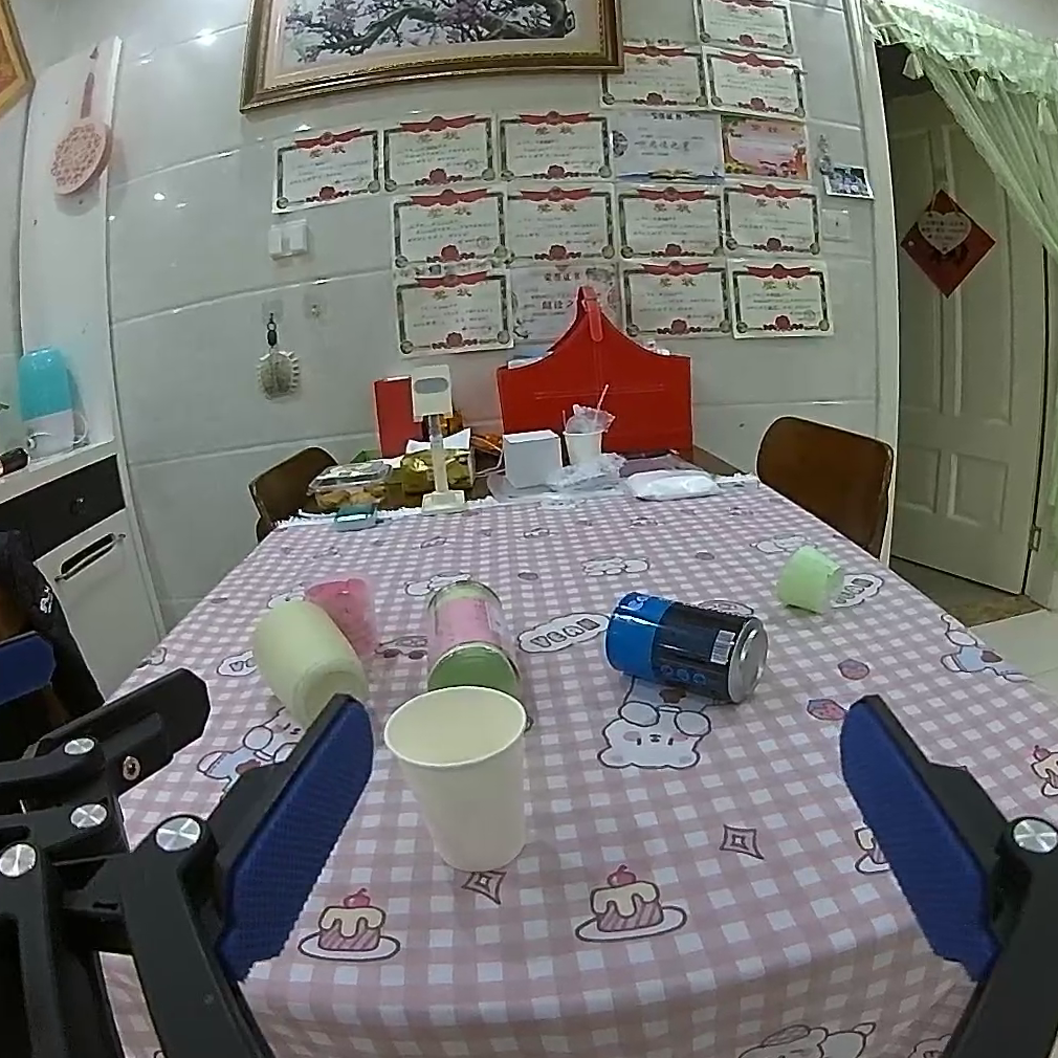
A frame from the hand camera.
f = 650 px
Compared with the white paper cup seen at 458,741, is the can seen at 702,651 further right or left in the photo?
Answer:
Right.
Would the robot find the can seen at 702,651 narrow enough for its fingers, which open to 10 centimetres? (yes/no)
Answer:
Yes.
